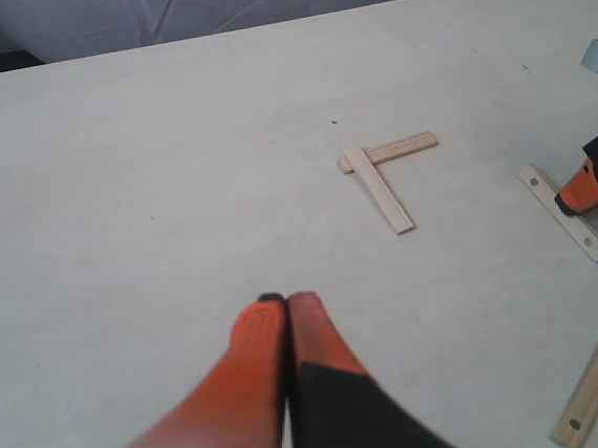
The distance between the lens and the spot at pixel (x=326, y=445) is 65 millimeters.
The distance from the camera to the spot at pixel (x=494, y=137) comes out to 570 millimeters.
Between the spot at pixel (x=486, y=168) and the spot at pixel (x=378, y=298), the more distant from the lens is the spot at pixel (x=486, y=168).
